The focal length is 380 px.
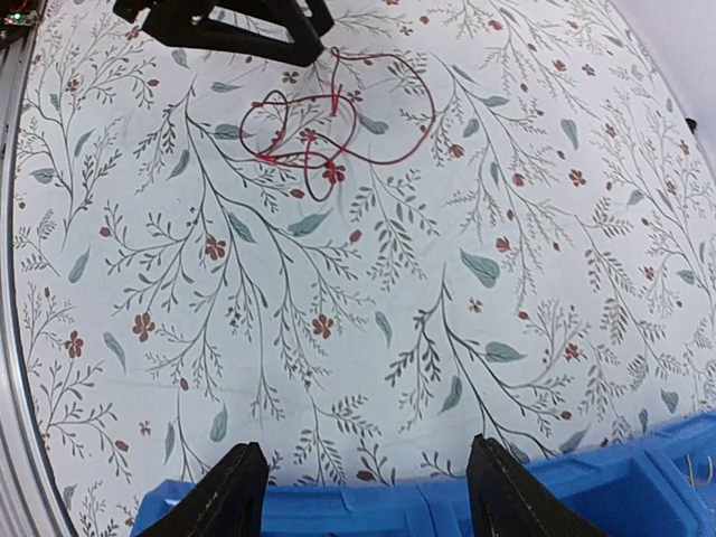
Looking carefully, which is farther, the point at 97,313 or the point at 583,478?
the point at 97,313

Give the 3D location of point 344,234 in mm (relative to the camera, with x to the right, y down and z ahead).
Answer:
(-10, -21, 251)

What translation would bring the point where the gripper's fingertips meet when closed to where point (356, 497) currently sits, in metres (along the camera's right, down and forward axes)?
(-0.003, 0.074, 0.088)

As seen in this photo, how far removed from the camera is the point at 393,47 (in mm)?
288

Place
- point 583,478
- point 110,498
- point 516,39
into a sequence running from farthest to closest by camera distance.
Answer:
point 516,39, point 110,498, point 583,478

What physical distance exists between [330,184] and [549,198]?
0.169 metres

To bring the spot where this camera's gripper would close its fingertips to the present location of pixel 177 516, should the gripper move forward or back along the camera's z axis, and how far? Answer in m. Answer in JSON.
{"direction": "back", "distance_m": 0.036}

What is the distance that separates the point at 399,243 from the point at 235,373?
137 mm

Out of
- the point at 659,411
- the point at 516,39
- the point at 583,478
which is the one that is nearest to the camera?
the point at 583,478

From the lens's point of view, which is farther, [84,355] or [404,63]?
[404,63]

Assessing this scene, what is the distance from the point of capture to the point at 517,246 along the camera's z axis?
26.0cm

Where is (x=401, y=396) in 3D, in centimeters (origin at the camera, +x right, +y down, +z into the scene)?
(2.7, 8.3, 23.3)

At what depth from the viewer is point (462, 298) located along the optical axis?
0.249 meters

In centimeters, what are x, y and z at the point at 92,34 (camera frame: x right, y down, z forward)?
(-27.3, -23.7, 27.3)

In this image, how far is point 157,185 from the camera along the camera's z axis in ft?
0.810

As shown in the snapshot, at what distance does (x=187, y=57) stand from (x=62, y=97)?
13.2cm

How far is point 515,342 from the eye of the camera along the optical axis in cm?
24.6

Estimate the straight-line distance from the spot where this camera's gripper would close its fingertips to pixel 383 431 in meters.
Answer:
0.144

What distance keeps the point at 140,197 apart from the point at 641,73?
1.721 feet

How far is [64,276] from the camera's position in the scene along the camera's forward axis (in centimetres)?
22.7

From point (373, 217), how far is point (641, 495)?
260 millimetres

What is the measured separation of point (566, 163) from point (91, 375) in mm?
402

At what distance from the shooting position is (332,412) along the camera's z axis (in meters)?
0.227

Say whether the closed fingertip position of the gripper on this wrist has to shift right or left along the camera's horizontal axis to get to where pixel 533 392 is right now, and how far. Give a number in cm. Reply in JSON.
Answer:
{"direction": "right", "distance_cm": 12.1}

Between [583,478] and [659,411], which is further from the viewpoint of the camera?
[659,411]

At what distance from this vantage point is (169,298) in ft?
0.762

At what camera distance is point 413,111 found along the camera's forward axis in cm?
27.5
